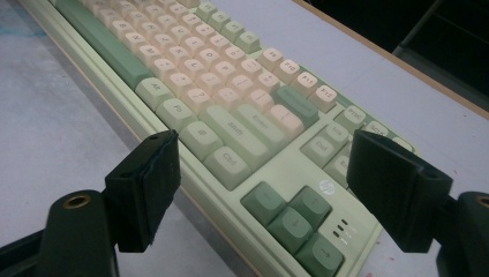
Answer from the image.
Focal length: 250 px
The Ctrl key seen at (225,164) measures 22 mm across.
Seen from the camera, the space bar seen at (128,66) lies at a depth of 169 mm.
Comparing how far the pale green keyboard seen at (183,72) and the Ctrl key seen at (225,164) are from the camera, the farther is the pale green keyboard.
